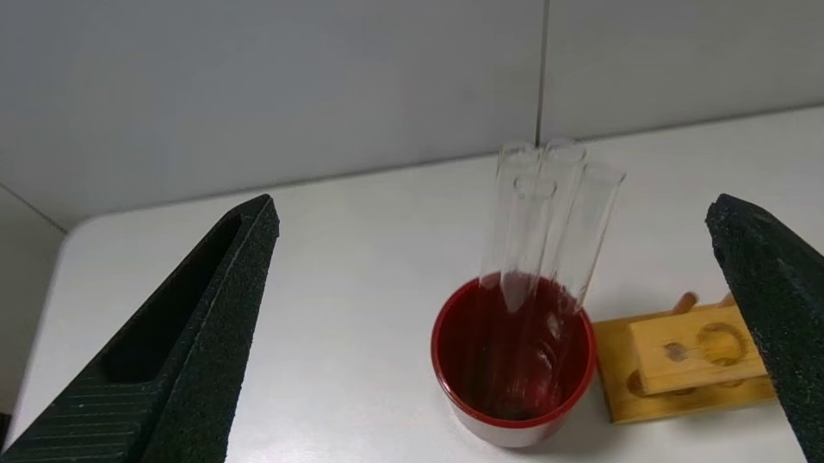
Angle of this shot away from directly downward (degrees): 32
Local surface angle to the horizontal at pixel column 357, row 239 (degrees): 0
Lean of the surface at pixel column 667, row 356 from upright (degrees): 87
